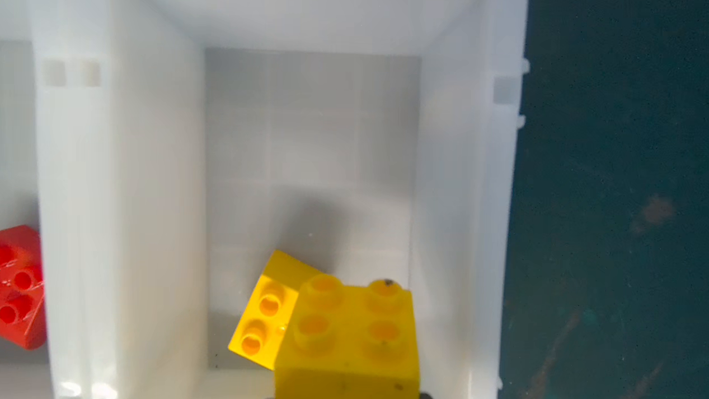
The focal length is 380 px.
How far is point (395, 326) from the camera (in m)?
0.090
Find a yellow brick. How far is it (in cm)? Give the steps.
Position in the image: (345, 372)
Edge pixels: (275, 384), (418, 397)
Size in the image = √((418 − 275)² + (397 − 384)²) = 144 px
Real size ≈ 3.1 cm
Depth = focal length × real size / size in the image = 380 × 3.1 / 144 = 8.2 cm
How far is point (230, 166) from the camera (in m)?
0.178
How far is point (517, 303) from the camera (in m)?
0.193
